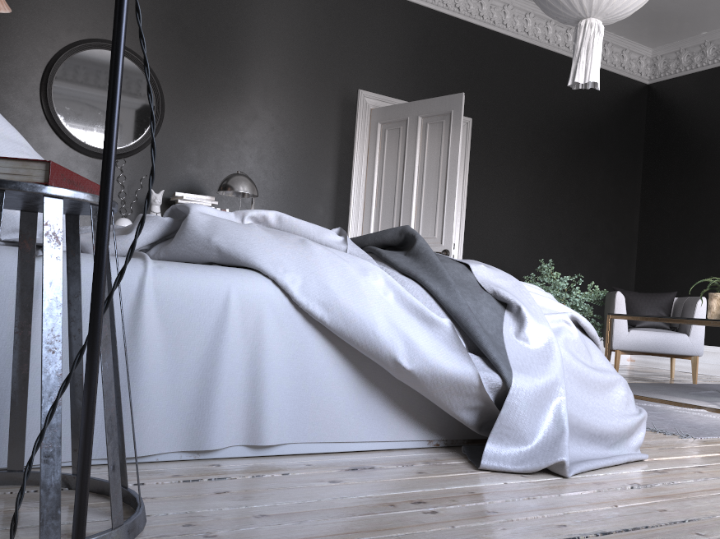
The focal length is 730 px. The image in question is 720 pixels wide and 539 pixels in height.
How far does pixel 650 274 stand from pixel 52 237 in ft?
28.2

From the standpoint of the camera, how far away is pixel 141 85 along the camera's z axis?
5.86 meters

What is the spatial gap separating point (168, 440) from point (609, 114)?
26.1ft

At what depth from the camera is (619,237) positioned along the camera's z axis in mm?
8914

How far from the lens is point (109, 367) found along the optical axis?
1421mm

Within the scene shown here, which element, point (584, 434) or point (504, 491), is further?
point (584, 434)

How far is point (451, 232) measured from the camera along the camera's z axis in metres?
6.25

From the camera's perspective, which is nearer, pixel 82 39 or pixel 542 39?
pixel 82 39

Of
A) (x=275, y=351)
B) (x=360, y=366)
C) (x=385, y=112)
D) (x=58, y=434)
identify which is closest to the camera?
(x=58, y=434)

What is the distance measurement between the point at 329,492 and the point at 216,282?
2.32 ft

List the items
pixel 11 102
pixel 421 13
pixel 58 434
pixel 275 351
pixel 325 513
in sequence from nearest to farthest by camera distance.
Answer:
1. pixel 58 434
2. pixel 325 513
3. pixel 275 351
4. pixel 11 102
5. pixel 421 13

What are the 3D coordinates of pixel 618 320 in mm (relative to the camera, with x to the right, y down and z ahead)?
(2364, 471, 6646)

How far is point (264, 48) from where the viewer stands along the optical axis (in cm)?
645

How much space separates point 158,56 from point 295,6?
1.39 metres

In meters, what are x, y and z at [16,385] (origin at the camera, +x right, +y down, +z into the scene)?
(-0.81, 0.27, 1.72)

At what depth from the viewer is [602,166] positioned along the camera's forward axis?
28.7 ft

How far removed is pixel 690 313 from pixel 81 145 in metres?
5.40

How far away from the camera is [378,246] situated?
294cm

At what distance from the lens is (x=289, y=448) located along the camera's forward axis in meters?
2.30

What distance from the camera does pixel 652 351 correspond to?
659 centimetres

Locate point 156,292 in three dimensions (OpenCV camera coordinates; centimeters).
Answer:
(-58, 6, 207)

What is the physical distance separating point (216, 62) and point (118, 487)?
5.33 metres

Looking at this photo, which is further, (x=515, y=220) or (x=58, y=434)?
(x=515, y=220)
